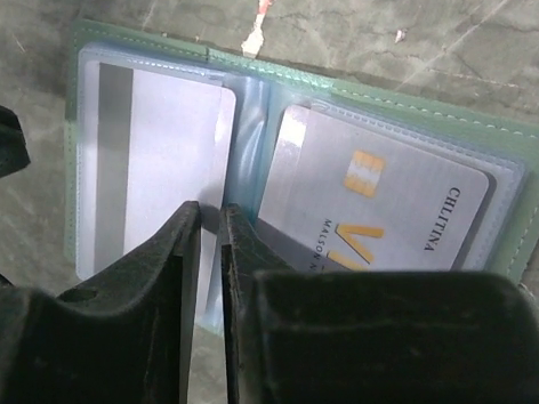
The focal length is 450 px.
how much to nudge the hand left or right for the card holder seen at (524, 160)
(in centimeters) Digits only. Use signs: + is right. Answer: 7.6
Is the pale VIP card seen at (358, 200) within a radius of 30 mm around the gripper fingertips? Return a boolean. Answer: False
